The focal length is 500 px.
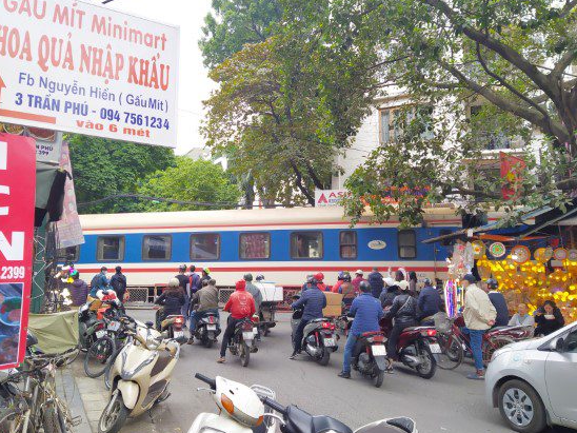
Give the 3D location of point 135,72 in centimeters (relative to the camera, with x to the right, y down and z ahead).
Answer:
(-156, -147, 507)

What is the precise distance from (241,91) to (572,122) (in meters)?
11.9

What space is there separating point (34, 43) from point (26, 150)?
1.50 meters

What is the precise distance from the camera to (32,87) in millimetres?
4417

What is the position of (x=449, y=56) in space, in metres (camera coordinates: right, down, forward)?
(4.74, -4.73, 14.80)

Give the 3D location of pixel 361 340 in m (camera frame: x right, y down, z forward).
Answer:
(1.14, 1.94, 7.88)

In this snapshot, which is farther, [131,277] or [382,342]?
[131,277]

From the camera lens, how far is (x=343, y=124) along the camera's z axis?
42.5 feet

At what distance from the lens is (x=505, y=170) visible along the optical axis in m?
14.1

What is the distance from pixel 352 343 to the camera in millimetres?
8090

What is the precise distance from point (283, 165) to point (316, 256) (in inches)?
182

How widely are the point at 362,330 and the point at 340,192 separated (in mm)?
10001

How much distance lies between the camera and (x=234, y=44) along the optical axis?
92.5ft

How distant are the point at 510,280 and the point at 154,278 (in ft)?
39.9

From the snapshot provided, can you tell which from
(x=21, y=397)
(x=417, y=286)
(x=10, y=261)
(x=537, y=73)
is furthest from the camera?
(x=417, y=286)

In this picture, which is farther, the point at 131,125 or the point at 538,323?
the point at 538,323

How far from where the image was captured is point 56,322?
5387 mm

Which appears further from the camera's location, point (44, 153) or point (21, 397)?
point (44, 153)

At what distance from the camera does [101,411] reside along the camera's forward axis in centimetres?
624

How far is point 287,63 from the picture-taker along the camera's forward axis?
12021mm

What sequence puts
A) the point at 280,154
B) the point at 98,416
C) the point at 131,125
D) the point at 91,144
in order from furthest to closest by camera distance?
1. the point at 91,144
2. the point at 280,154
3. the point at 98,416
4. the point at 131,125

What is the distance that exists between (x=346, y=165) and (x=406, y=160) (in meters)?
10.0

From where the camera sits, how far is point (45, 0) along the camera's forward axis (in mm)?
4636
